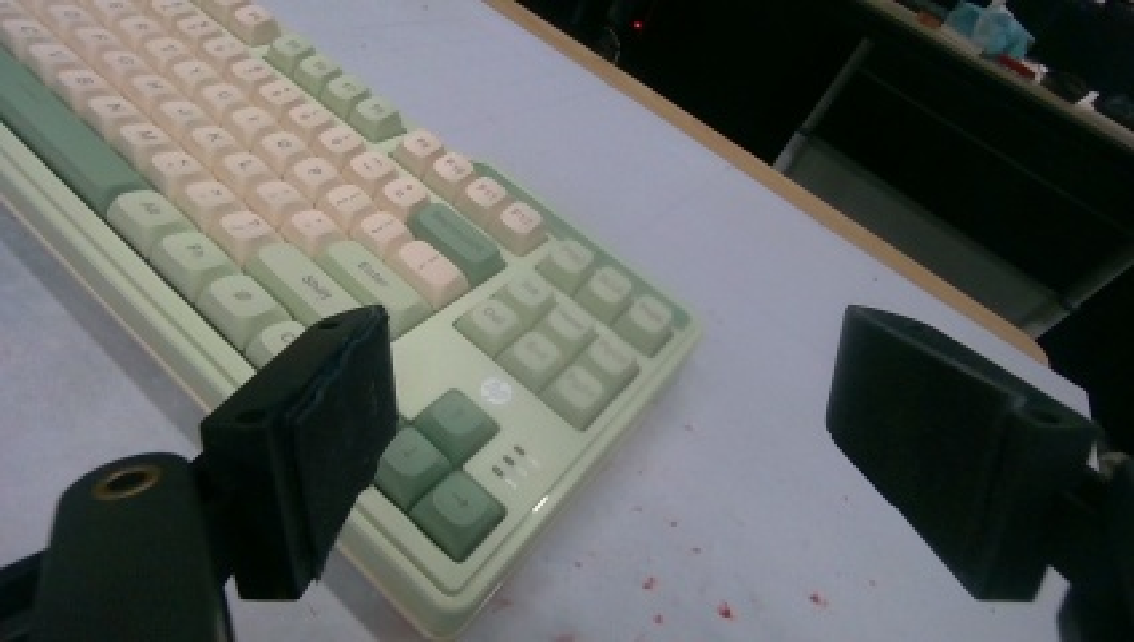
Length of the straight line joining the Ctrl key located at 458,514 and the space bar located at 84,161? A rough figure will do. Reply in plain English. From the Ctrl key located at 458,514 to the space bar located at 84,161 it is 17 cm.
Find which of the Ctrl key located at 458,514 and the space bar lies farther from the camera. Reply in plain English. Of the Ctrl key located at 458,514 and the space bar, the more distant from the viewpoint is the space bar.
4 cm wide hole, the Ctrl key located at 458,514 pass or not Yes
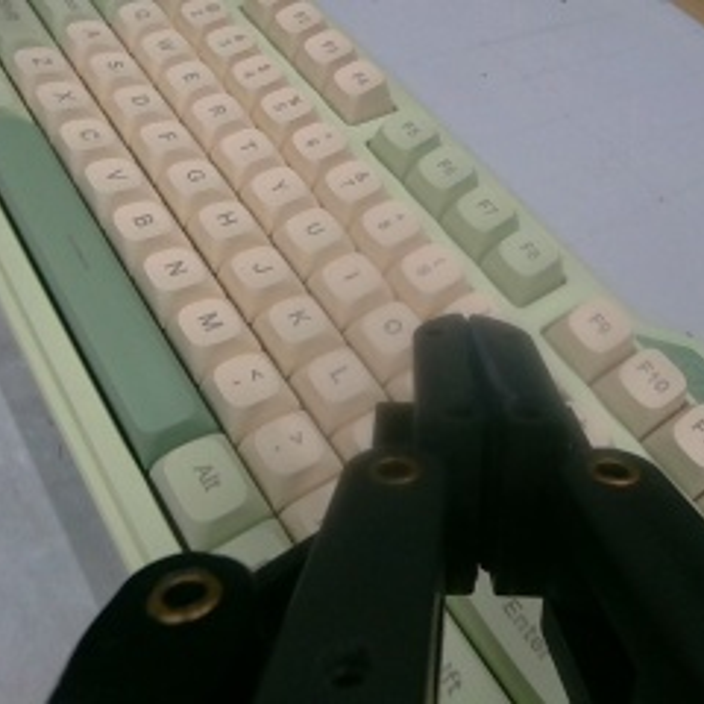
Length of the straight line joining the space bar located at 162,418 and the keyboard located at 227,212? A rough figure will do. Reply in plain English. From the space bar located at 162,418 to the keyboard located at 227,212 it is 6 cm.
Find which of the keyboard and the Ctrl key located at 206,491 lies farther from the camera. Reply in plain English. Of the keyboard and the Ctrl key located at 206,491, the more distant from the viewpoint is the keyboard.
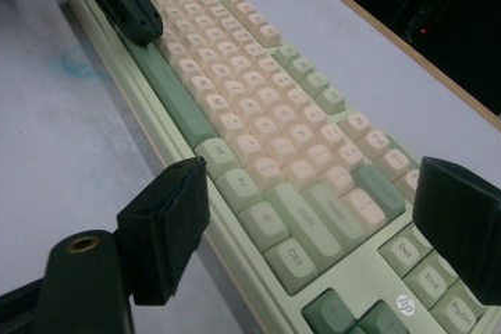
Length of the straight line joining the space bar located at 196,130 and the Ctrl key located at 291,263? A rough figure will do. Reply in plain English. From the space bar located at 196,130 to the Ctrl key located at 291,263 it is 9 cm.
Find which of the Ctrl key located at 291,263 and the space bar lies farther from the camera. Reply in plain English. Of the Ctrl key located at 291,263 and the space bar, the more distant from the viewpoint is the space bar.
